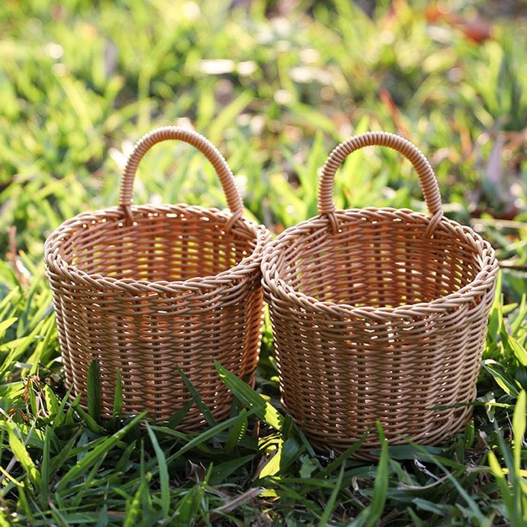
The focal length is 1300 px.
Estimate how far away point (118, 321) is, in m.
0.862
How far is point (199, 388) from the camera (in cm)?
88.6
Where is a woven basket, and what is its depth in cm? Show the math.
Location: (378, 314)
Opposite edges: (378, 446), (381, 132)
Apparent span = sqrt((381 - 378)**2 + (446 - 132)**2) = 314 px
Physical span ~ 20.9 cm
Distance from the camera = focal length * physical span / apparent span = 1300 * 20.9 / 314 = 86.5 cm
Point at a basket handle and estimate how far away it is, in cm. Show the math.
Location: (194, 142)
Opposite edges: (128, 157), (232, 176)
Apparent span = sqrt((232 - 128)**2 + (176 - 157)**2) = 106 px
Physical span ~ 7.7 cm
Distance from the camera = focal length * physical span / apparent span = 1300 * 7.7 / 106 = 94.4 cm
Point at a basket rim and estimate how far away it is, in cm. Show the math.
Location: (378, 311)
Opposite edges: (261, 270), (497, 272)
Apparent span = sqrt((497 - 261)**2 + (272 - 270)**2) = 236 px
Physical span ~ 15.2 cm
Distance from the camera = focal length * physical span / apparent span = 1300 * 15.2 / 236 = 83.7 cm
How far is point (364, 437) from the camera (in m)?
0.855
